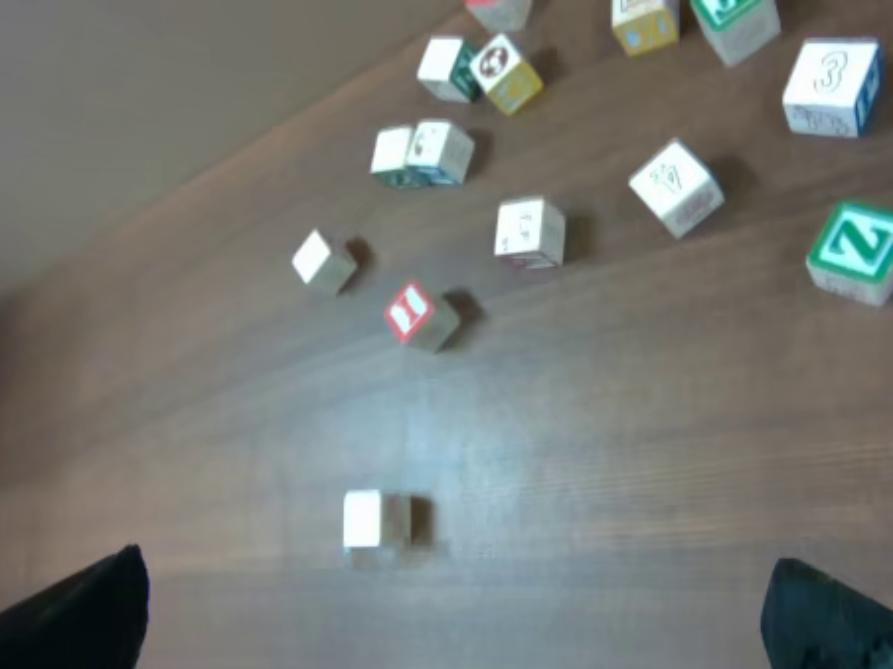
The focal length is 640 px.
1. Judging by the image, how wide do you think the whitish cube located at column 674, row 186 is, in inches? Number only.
1.6
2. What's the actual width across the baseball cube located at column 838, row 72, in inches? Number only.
1.5
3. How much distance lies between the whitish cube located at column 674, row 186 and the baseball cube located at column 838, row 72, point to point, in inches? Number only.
3.2
